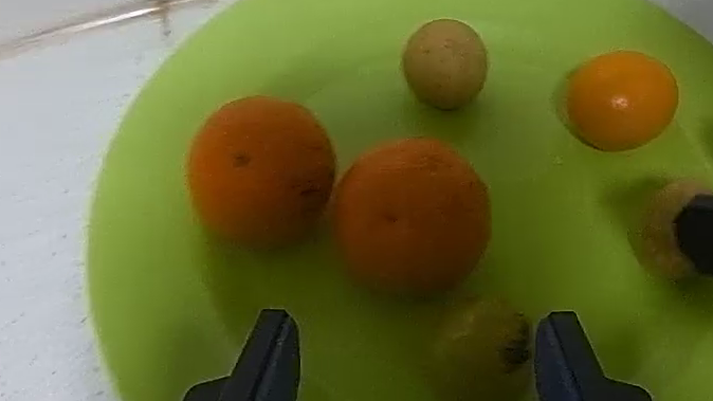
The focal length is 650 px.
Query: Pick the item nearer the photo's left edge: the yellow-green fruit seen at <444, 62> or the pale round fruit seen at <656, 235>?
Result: the yellow-green fruit
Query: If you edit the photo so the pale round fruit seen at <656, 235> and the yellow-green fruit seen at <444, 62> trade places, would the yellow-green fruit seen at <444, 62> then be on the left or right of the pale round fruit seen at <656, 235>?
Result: right
